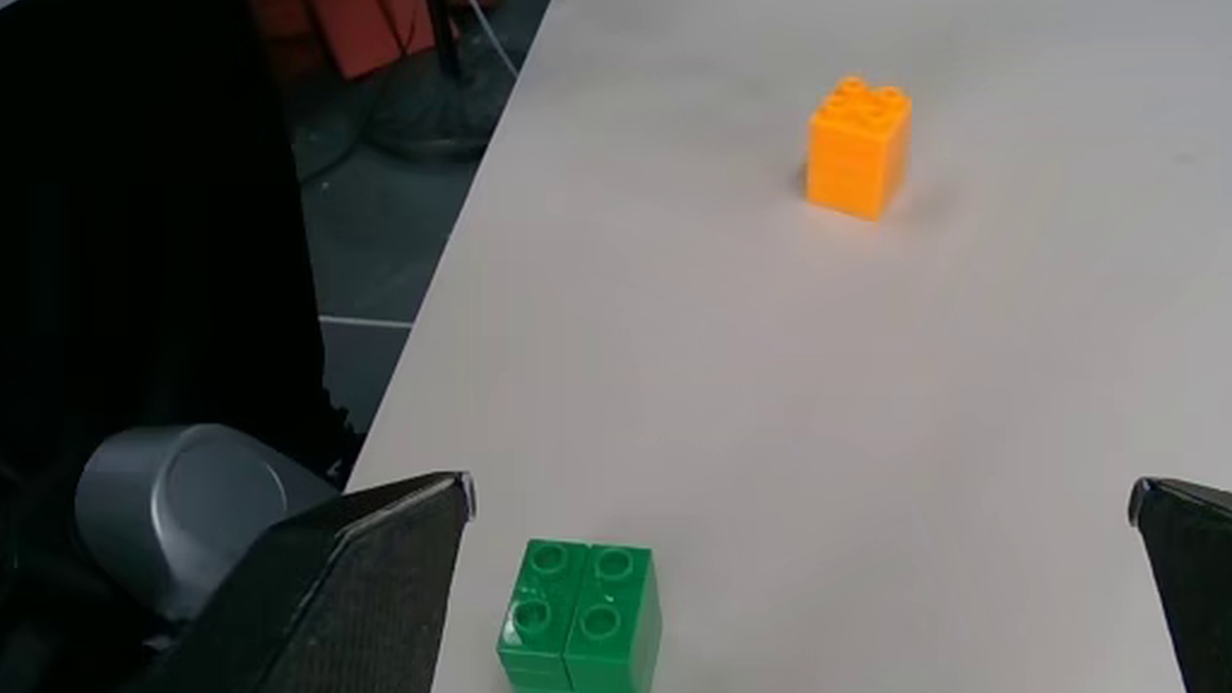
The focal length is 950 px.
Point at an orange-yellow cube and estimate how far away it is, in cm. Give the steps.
Position in the image: (862, 126)
Edge pixels: (840, 209), (872, 90)
Span in pixels = sqrt((872 - 840)**2 + (209 - 90)**2) = 123 px
True span ~ 4.5 cm
Depth = focal length * true span / span in pixels = 950 * 4.5 / 123 = 34.8 cm
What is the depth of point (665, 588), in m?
0.262
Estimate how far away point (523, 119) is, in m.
0.425
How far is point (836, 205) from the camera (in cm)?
37.0
